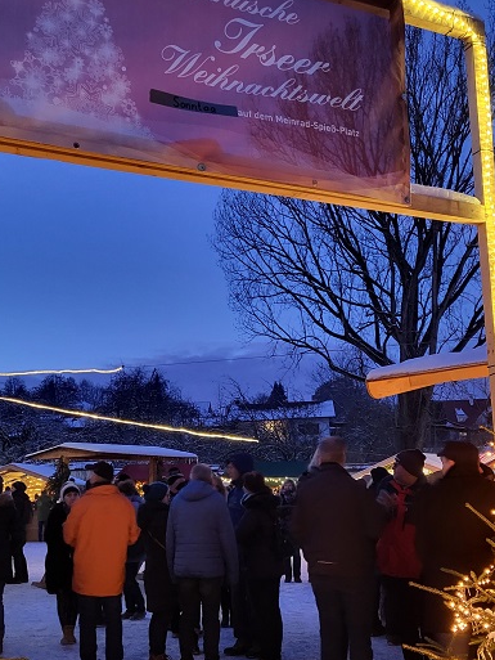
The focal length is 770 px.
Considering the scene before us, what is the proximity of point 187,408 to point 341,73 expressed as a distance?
51727mm

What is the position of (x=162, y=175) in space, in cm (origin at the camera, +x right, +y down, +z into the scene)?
(-38, -70, 347)

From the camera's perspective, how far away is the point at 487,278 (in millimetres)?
4119

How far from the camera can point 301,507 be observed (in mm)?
5554

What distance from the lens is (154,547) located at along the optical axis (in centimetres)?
711

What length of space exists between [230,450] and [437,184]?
3772 centimetres

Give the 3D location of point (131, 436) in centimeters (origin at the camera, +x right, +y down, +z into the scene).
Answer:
(-719, 663, 4809)

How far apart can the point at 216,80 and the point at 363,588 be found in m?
3.54

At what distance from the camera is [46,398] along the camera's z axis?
2033 inches

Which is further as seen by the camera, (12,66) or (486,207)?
(486,207)

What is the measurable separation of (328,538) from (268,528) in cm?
176

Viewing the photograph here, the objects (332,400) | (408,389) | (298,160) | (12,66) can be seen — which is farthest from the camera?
(332,400)

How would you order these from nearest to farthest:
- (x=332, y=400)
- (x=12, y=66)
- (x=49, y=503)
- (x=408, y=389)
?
(x=12, y=66) < (x=408, y=389) < (x=49, y=503) < (x=332, y=400)

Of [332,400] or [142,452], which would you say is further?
[332,400]

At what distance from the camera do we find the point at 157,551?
279 inches

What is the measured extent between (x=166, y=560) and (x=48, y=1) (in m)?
5.07

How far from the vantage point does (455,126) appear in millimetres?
14244

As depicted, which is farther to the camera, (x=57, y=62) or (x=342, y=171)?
(x=342, y=171)

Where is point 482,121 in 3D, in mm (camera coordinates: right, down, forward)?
(1300, -1151, 4229)

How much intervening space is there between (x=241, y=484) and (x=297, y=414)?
46693 mm

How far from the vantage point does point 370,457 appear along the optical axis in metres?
52.8

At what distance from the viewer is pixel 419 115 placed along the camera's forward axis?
14413 mm

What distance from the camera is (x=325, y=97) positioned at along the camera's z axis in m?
3.87
